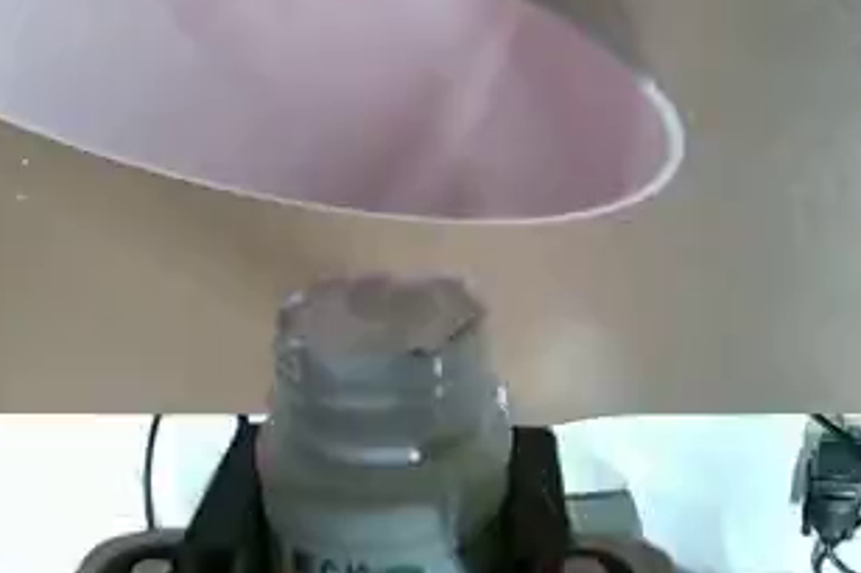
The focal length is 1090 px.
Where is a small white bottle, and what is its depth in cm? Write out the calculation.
Pixel: (387, 431)
Edge pixels: (269, 519), (493, 519)
Size in pixels = 493 - 269 = 224 px
Physical size ≈ 2.6 cm
Distance from the camera = focal length * physical size / size in pixels = 1090 * 2.6 / 224 = 12.7 cm
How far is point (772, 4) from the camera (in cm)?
43.3
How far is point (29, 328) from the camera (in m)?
0.595
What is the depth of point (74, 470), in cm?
68.2
